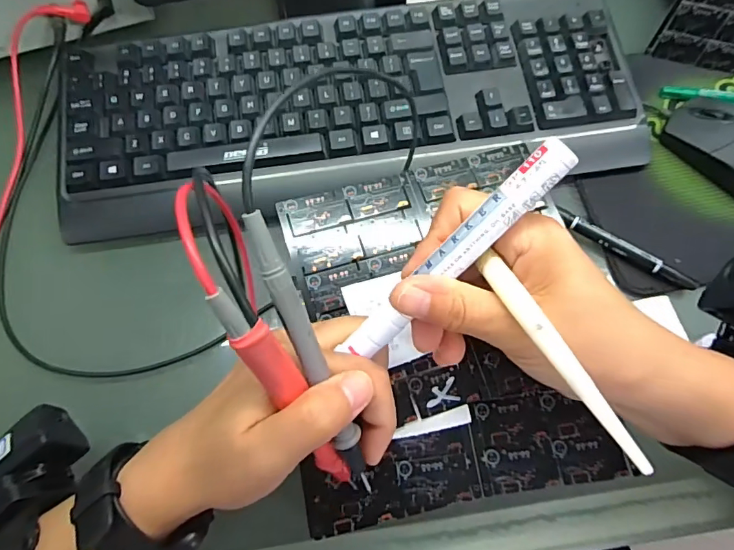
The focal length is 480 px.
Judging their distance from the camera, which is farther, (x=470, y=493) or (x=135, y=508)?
(x=470, y=493)

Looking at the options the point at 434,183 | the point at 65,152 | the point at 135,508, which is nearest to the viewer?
the point at 135,508

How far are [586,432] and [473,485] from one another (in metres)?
0.07

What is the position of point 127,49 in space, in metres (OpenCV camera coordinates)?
(-0.184, -0.173, 0.360)

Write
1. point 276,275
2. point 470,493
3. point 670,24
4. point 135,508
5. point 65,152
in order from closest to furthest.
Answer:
1. point 276,275
2. point 135,508
3. point 470,493
4. point 65,152
5. point 670,24

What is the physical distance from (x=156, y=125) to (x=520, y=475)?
332 mm

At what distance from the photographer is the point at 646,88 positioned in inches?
15.66

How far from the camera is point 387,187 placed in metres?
0.29

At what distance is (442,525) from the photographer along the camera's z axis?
29.1cm

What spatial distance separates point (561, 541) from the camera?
0.29 metres

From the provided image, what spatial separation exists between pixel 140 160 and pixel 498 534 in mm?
342

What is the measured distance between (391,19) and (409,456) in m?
0.32

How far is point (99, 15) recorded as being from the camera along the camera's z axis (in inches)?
14.90

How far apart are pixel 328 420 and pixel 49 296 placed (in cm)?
25.1

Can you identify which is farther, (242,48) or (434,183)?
(242,48)

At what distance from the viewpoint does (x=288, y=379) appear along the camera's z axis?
7.46 inches

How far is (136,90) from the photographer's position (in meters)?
0.35

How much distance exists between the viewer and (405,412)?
26.1 cm

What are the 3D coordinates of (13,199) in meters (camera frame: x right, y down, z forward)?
(-0.263, -0.056, 0.350)

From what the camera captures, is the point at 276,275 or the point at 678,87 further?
the point at 678,87

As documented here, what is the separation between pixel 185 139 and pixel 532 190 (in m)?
0.26

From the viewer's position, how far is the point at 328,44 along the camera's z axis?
0.36 meters

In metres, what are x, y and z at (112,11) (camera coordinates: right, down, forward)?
(-0.210, -0.218, 0.385)
